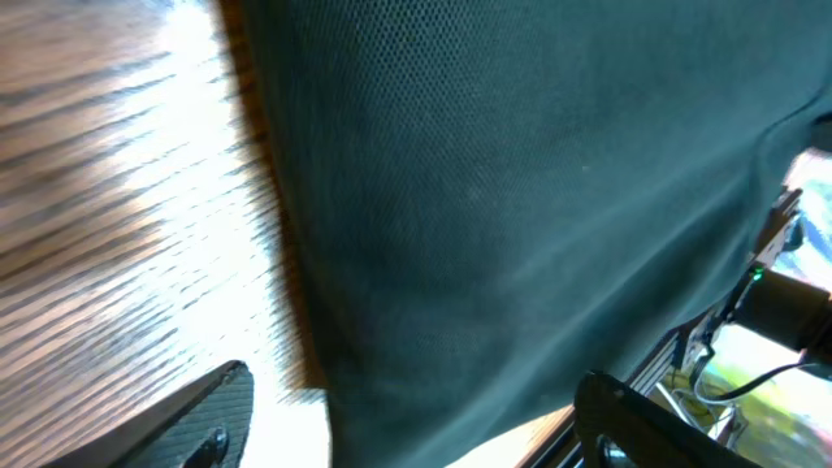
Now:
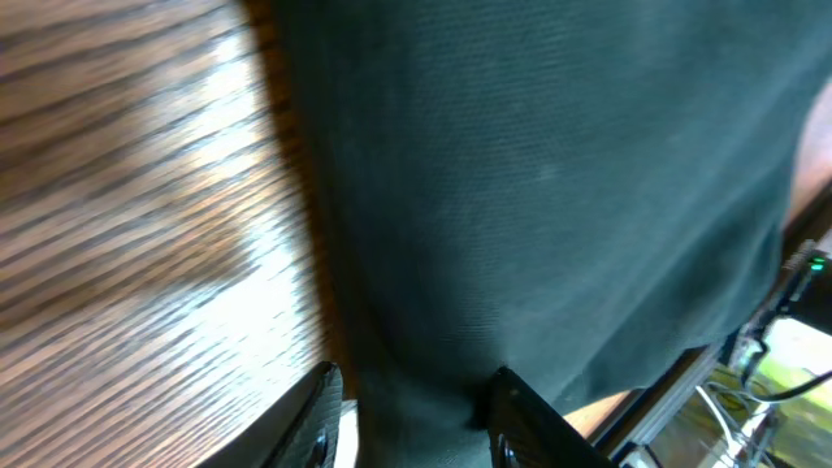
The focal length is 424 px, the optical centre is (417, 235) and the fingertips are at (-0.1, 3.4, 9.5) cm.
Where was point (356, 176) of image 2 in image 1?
[321, 196]
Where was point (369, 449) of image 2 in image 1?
[340, 436]
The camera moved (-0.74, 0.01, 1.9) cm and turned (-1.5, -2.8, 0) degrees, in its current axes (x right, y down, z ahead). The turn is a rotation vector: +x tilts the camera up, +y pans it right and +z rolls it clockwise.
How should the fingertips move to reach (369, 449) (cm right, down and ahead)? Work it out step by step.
Match in image 1: (340, 436)
Lens distortion: small
Without the rotation = (340, 436) rotated by (1.5, 2.8, 0) degrees = (362, 421)
Shift in y = 421 − 449 = -28 px
Pixels from centre = 421 − 235 = 186 px
Depth = (focal length × move down − pixels from centre × move ahead) ÷ shift = (424 × 0.01 − 186 × 1.9) ÷ (-28) = (4.24 − 353.4) ÷ (-28) = -349.16 ÷ (-28) = 12.5 cm
Right of the camera = (x − centre x) × depth ÷ focal length = (369 − 417) × 12.5 ÷ 424 = -1.4 cm
Down from the camera = (y − centre y) × depth ÷ focal length = (449 − 235) × 12.5 ÷ 424 = 6.3 cm
From the fingertips = (right, down, depth) − fingertips = (-1.4, 6.3, 12.5) − (-0.1, 3.4, 9.5) = (-1.3, 2.9, 3.0) cm
Between the fingers? no
